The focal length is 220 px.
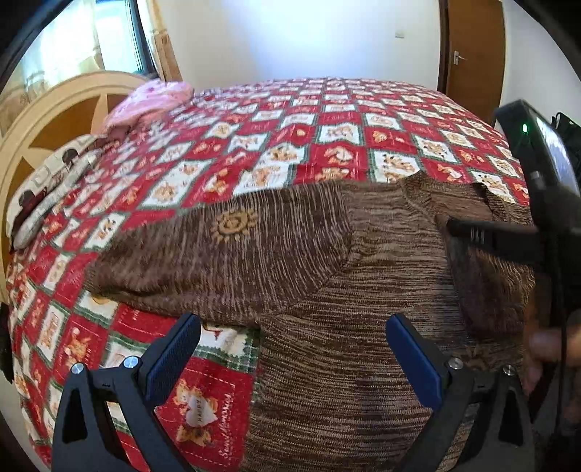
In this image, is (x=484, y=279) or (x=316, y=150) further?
(x=316, y=150)

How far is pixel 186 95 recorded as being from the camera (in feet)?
3.066

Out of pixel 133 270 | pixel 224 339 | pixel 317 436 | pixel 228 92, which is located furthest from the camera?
pixel 228 92

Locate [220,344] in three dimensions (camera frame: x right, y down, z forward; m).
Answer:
(-0.054, 0.069, 0.150)

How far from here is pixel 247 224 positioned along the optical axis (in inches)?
8.88

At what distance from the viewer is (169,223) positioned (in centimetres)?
25.0

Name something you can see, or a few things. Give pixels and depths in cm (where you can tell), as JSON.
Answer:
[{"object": "brown knit sweater", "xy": [327, 291], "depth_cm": 16.7}, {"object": "sun emblem", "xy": [232, 225], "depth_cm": 22.8}, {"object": "pink garment", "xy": [145, 102], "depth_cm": 75.5}, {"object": "patterned cloth", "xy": [163, 192], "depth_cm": 31.0}, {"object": "brown door", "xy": [472, 55]}, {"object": "wooden headboard", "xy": [55, 120]}]

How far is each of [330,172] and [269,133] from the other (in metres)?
0.201

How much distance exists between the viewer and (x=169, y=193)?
11.98 inches

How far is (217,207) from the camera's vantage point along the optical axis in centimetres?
25.6

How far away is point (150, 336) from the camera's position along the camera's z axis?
0.157 metres

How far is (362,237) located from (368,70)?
2.118 m

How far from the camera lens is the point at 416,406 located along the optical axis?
106 millimetres

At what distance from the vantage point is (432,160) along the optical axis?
11.65 inches

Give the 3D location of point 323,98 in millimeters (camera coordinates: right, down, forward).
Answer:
(94, -468, 570)

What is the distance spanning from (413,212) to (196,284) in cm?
22.6

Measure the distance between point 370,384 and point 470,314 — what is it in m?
0.103

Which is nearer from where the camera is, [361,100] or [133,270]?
[133,270]
